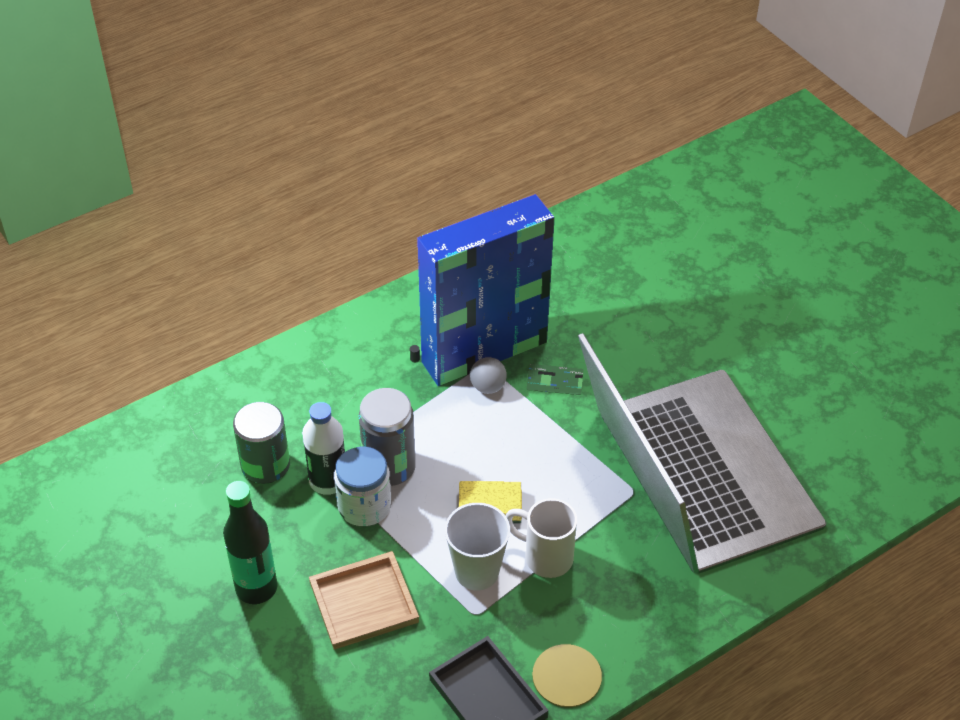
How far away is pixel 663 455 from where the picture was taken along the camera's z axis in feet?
7.523

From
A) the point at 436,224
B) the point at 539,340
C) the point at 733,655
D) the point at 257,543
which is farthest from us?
the point at 436,224

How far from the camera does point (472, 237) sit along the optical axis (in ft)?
7.266

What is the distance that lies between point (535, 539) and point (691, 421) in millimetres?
372

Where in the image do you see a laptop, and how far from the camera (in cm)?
(706, 466), 228.0 cm

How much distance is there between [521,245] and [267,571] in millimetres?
602

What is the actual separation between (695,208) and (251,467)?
0.931 m

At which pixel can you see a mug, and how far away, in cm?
[548,524], 217.7 cm

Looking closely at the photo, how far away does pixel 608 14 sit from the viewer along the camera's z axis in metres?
4.261

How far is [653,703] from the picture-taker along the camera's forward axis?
2873 millimetres

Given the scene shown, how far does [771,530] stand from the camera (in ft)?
7.241

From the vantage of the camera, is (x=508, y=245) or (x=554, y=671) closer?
(x=554, y=671)

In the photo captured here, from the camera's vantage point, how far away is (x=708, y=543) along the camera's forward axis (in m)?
2.190

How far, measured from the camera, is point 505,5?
14.058 feet

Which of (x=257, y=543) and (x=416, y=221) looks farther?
(x=416, y=221)

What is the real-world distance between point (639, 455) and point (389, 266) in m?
1.569

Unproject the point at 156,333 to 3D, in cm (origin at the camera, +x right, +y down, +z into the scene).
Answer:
(-73.8, -6.0, 347.2)

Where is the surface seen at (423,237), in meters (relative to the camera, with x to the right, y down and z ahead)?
(-0.082, -0.178, 2.214)

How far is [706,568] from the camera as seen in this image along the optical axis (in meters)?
2.167
